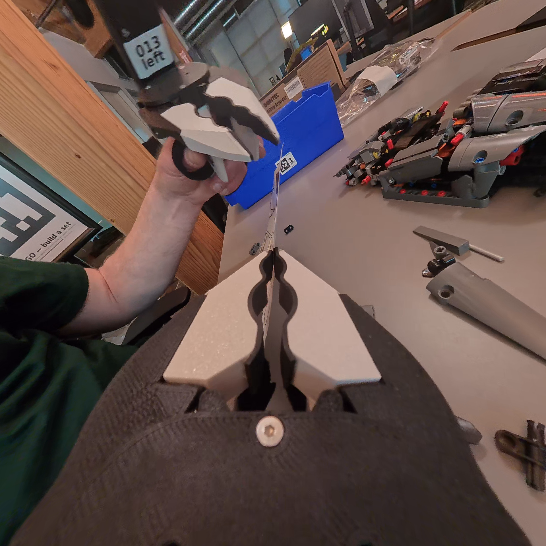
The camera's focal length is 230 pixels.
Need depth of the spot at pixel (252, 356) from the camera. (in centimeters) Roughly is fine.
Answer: Roughly 7 cm
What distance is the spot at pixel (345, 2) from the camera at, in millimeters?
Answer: Roughly 1229 mm
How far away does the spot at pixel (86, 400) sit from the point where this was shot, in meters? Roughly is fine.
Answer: Roughly 0.23 m
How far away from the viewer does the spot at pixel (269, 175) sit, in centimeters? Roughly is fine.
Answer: Roughly 50 cm
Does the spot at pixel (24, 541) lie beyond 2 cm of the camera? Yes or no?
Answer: Yes
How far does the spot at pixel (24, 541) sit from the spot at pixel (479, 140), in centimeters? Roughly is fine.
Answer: Roughly 27 cm
